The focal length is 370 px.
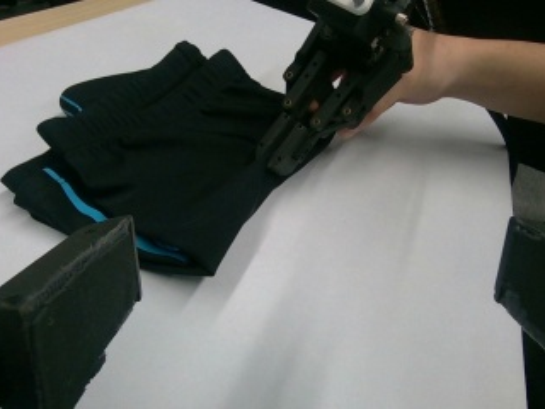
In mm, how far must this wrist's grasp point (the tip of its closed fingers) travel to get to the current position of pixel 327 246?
148

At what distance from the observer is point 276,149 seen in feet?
0.897

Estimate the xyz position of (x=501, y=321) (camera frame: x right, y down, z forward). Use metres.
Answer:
(0.150, 0.076, 0.235)

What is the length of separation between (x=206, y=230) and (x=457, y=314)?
0.169 m

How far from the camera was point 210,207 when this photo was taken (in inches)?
9.56

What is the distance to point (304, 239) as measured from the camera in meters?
0.258

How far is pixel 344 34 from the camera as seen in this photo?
0.243m

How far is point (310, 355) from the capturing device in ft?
0.657

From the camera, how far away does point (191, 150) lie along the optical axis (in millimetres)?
279

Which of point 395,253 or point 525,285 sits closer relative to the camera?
point 525,285

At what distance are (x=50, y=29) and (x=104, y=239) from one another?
494 millimetres

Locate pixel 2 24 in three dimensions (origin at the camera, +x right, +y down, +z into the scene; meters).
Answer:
(-0.318, -0.212, 0.443)

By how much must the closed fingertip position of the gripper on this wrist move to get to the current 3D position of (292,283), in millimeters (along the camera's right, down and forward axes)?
(-1, 42, 118)

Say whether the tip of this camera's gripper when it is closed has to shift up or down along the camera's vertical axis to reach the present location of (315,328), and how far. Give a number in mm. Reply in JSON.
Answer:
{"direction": "down", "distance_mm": 64}

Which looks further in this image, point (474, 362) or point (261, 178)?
point (261, 178)

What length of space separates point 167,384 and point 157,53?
1.158 ft

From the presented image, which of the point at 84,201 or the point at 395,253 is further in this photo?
the point at 395,253

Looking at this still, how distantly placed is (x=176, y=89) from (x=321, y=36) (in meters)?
0.132

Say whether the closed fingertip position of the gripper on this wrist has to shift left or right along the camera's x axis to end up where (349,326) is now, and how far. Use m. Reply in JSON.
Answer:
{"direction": "right", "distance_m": 0.032}

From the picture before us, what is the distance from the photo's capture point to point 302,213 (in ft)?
0.904

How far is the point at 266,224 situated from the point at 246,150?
0.218 ft

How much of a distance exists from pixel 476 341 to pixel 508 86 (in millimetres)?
223

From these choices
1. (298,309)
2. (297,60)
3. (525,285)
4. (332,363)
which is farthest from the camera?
(297,60)

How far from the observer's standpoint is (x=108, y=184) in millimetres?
239

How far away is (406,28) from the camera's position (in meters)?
0.238

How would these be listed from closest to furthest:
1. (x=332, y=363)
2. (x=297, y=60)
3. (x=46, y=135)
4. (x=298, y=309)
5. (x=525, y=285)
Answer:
(x=525, y=285)
(x=332, y=363)
(x=298, y=309)
(x=46, y=135)
(x=297, y=60)

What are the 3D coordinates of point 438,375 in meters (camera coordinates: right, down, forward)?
(0.093, 0.096, 0.203)
